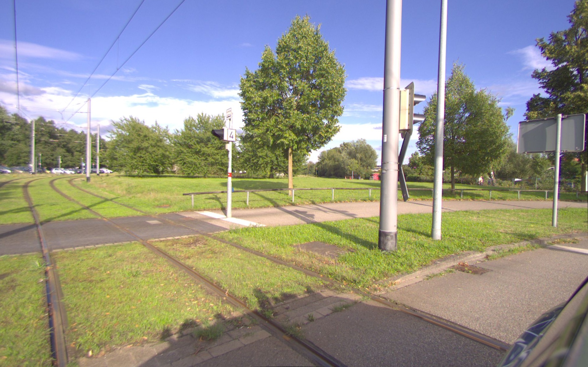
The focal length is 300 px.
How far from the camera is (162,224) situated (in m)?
8.71

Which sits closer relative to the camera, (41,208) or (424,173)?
(41,208)

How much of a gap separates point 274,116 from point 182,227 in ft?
31.9

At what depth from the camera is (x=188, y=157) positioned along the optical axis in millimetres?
41465

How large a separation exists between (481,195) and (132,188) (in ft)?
83.3

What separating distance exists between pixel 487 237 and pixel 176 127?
137 feet

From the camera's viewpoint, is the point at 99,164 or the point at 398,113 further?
the point at 99,164

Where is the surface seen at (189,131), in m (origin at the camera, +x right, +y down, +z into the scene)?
(-14.01, -6.45, 42.21)

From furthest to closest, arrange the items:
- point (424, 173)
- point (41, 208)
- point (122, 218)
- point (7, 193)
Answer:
1. point (424, 173)
2. point (7, 193)
3. point (41, 208)
4. point (122, 218)

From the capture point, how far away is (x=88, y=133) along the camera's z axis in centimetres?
3304

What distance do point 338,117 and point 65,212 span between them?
46.4ft

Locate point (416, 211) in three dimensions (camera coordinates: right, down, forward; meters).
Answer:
(4.92, 1.18, 11.85)

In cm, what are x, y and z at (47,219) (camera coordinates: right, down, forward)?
(-721, 112, 904)

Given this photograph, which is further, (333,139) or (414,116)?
(333,139)

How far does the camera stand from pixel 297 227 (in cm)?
823

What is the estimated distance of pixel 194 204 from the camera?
1221 centimetres

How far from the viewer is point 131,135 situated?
136 feet

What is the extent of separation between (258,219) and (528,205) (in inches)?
574

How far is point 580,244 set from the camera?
703 centimetres

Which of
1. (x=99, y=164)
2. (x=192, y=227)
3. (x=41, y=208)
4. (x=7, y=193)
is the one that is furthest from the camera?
(x=99, y=164)

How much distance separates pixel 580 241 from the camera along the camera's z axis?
727 cm

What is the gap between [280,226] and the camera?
26.1ft

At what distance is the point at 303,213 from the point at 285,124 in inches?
217
